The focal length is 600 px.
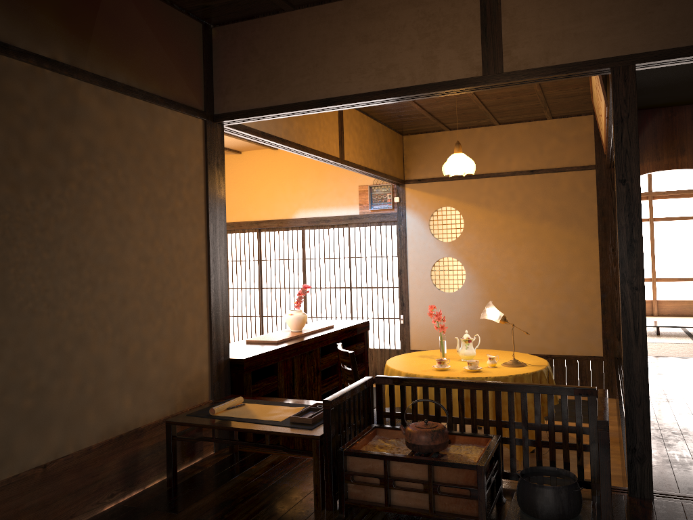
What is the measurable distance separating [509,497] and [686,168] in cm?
469

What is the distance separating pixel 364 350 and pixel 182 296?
261cm

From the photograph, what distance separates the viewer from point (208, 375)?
3592 millimetres

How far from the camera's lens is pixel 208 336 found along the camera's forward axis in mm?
3605

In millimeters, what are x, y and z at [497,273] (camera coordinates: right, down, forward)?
(1718, 356, 6845)

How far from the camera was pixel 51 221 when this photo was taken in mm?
2602

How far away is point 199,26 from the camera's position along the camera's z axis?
3632 mm

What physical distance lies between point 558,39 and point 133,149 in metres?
2.19

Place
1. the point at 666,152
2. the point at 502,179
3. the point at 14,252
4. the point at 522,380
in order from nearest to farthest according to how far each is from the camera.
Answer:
the point at 14,252
the point at 522,380
the point at 666,152
the point at 502,179

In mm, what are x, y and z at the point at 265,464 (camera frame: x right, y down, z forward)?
(-452, 1241, 3351)

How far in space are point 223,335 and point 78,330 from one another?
1113 mm

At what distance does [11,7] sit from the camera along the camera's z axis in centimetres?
246

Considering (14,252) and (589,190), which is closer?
(14,252)

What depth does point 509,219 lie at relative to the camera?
6.79 meters

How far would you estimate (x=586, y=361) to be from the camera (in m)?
6.46

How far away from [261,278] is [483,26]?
5.62 meters

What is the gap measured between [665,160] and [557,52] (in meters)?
3.97

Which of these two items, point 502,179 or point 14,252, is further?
point 502,179

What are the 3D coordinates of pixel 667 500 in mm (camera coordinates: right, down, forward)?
(1455, 1169, 2718)

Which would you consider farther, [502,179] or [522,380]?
[502,179]

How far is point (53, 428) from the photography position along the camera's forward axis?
258 centimetres

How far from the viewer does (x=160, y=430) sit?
3169 millimetres

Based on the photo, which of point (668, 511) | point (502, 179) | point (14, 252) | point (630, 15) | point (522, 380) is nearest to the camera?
point (14, 252)
